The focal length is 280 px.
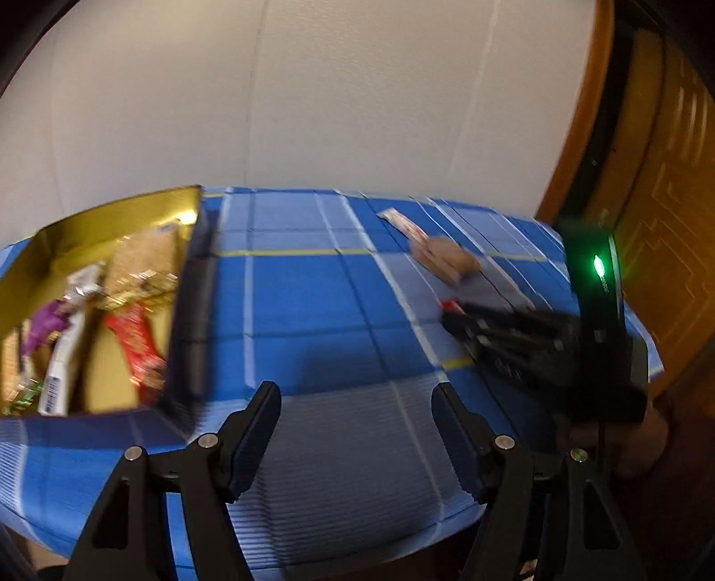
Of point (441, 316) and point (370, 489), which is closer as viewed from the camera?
point (370, 489)

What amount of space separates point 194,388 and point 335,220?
263mm

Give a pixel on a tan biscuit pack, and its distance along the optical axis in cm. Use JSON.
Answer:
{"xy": [447, 261], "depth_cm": 28.2}

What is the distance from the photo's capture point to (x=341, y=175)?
0.46 meters

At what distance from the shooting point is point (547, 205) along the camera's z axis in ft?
2.17

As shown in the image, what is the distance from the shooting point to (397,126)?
1.399 feet

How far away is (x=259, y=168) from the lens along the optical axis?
16.04 inches

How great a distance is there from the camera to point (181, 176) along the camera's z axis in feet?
1.19

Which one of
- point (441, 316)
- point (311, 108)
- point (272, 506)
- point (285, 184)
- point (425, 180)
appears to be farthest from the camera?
point (425, 180)

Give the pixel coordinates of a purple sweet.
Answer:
(44, 324)

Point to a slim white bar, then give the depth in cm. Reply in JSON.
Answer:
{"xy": [403, 222], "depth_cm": 35.6}

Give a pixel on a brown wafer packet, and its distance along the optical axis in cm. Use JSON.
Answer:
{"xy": [142, 264], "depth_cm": 18.7}

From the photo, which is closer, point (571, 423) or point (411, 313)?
point (571, 423)

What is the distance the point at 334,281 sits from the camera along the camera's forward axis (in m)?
0.26

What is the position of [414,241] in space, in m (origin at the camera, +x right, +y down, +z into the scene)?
(0.066, -0.057, 0.312)

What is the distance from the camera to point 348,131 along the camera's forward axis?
412 millimetres

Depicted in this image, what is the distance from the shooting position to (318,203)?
0.38m

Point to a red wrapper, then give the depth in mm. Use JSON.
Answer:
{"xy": [136, 344], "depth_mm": 137}

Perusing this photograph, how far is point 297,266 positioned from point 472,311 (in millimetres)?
171

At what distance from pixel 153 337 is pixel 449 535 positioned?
23.7 cm

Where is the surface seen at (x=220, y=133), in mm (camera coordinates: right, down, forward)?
(-211, -249, 345)

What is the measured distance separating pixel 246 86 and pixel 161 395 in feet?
1.38

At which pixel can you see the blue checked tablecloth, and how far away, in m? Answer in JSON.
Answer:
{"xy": [322, 308], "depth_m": 0.230}
